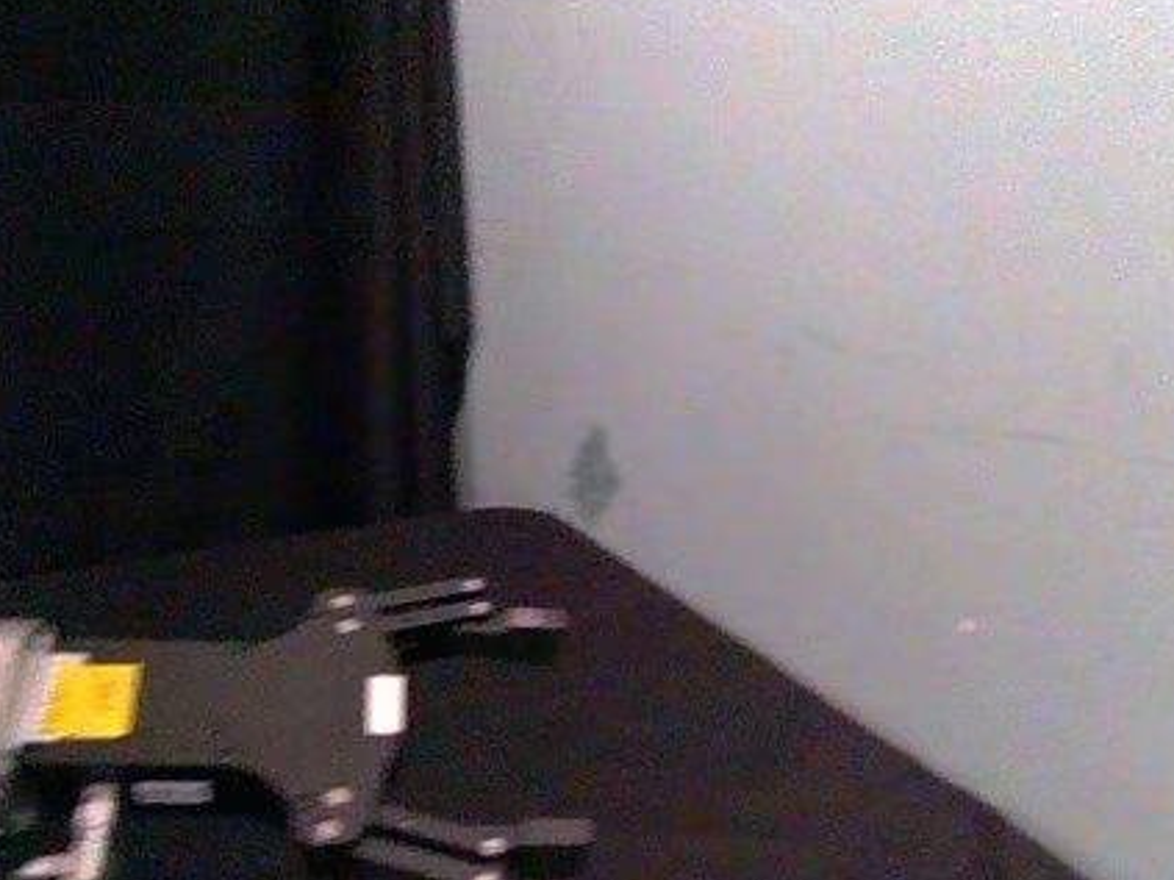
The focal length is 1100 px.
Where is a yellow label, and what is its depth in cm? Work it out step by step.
Position in the image: (92, 700)
Opposite edges: (51, 700), (137, 700)
Span in the image = 137 - 51 = 86 px
Real span ≈ 2.2 cm
Distance = focal length × real span / span in the image = 1100 × 2.2 / 86 = 28.1 cm
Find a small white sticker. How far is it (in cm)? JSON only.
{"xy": [384, 689], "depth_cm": 30.5}
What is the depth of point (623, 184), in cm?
66.6
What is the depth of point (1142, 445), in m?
0.402
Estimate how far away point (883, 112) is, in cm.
47.8
